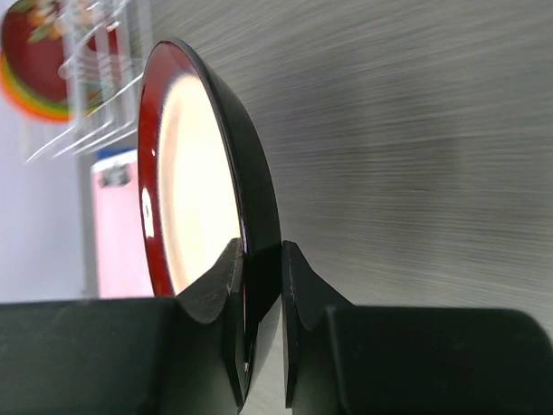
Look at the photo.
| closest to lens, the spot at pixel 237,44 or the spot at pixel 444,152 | spot at pixel 444,152 |
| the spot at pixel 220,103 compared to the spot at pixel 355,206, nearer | spot at pixel 220,103 |
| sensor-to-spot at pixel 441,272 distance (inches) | 8.5 |
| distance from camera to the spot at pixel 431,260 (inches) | 8.6 |
